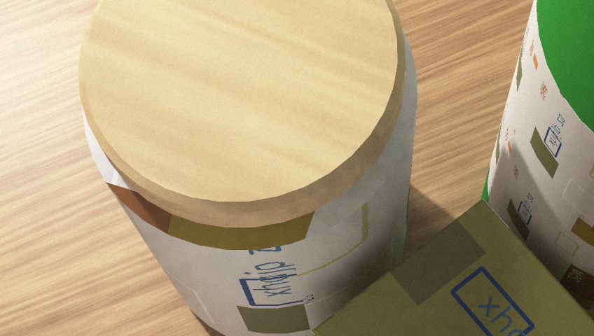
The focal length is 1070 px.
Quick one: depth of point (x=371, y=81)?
Approximately 258 mm.
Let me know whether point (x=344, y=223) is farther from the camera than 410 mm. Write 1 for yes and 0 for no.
0
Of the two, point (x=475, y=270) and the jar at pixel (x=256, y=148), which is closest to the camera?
The jar at pixel (x=256, y=148).
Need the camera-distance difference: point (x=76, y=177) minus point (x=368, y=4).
Approximately 142 mm.
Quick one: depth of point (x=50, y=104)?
Approximately 421 mm.
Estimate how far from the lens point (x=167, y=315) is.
Approximately 386 mm.
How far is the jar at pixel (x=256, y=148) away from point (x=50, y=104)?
Approximately 189 mm.
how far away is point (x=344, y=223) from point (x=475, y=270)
Approximately 50 mm.
